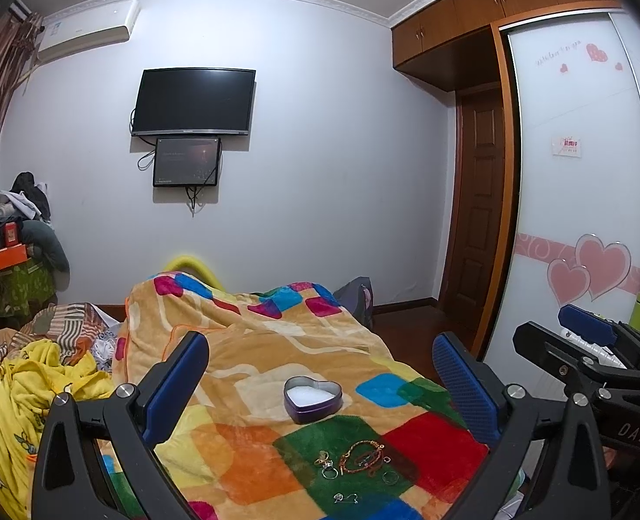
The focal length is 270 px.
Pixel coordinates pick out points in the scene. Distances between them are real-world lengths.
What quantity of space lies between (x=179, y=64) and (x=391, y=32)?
167.6 cm

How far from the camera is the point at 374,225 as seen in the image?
1.943 meters

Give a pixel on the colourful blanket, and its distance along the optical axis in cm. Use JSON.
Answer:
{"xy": [255, 356], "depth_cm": 52.2}

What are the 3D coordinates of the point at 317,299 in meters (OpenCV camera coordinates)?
(-0.010, 0.147, 1.002)

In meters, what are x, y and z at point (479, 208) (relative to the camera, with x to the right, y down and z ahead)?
(1.256, -0.403, 1.819)

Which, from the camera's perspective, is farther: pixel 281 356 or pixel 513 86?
pixel 513 86

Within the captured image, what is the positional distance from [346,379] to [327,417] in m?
0.119

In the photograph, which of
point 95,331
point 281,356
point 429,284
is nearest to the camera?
point 281,356

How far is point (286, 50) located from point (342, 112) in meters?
0.601

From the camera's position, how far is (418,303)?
2.312 m

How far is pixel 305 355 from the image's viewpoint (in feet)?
1.825

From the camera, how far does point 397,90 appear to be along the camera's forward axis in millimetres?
1742

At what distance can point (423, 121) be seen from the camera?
189.3 centimetres

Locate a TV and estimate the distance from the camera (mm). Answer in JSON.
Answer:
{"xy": [194, 101], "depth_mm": 1226}

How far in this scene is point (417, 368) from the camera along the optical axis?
1438 mm

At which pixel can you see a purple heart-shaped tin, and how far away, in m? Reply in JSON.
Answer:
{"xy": [313, 400], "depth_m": 0.406}

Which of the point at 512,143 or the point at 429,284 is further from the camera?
the point at 429,284

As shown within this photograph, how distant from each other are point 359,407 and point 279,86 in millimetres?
1743

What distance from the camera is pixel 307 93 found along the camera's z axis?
152.2 centimetres

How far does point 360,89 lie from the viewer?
1637mm

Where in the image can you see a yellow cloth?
(24, 391)
